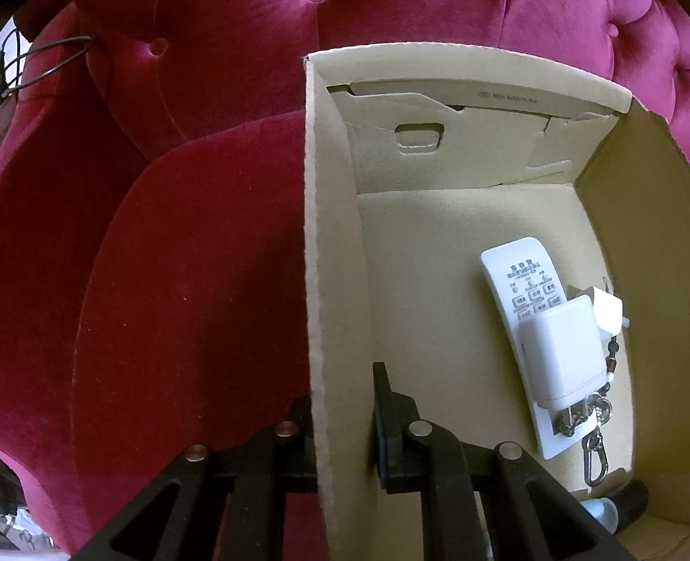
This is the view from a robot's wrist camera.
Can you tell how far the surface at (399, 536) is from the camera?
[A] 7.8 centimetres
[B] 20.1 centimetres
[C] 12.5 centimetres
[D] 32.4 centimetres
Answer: C
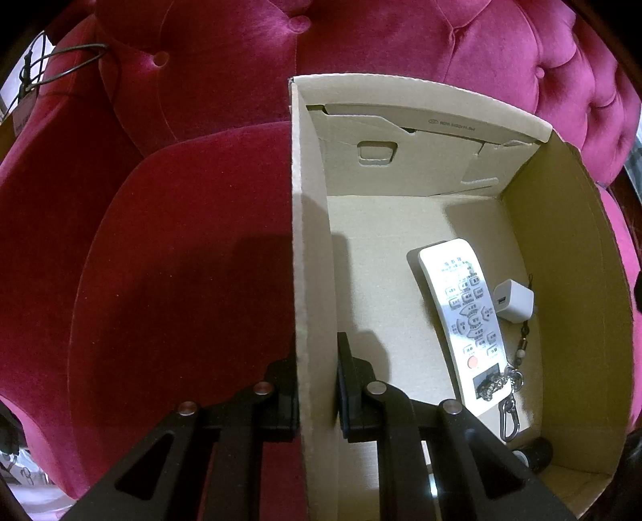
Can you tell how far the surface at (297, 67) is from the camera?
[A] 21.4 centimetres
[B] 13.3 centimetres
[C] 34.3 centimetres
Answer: A
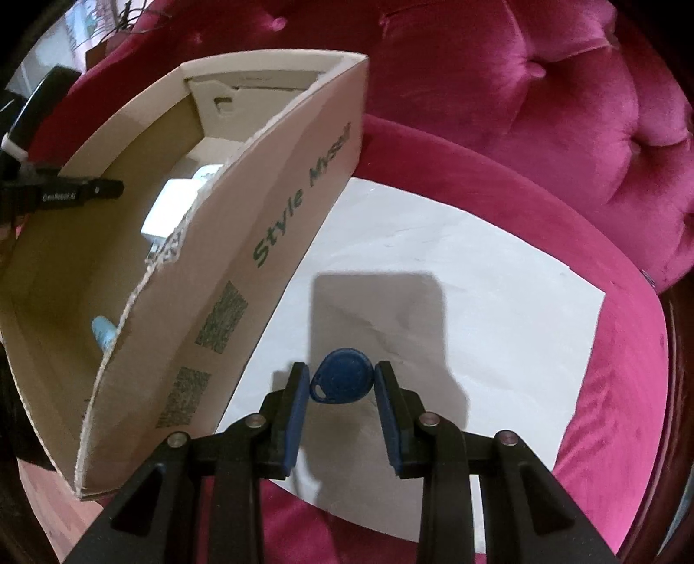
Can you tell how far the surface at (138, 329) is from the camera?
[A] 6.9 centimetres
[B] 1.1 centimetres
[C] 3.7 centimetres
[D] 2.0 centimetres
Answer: A
